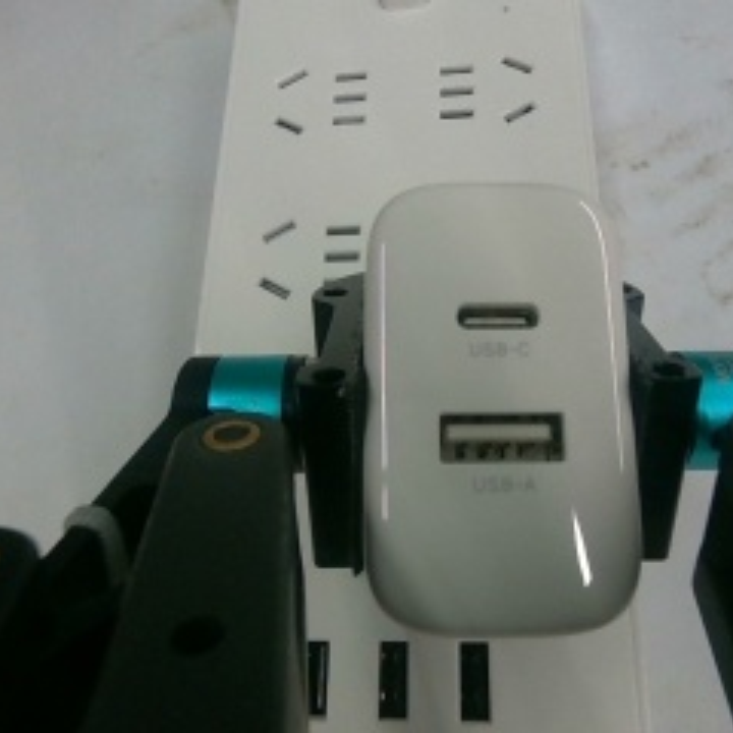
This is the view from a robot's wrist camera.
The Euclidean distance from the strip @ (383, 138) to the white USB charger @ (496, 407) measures 9 cm.
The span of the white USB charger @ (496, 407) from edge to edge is 3 cm.
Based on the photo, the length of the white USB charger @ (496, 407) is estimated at 6 cm.
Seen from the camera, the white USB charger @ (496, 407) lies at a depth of 9 cm.
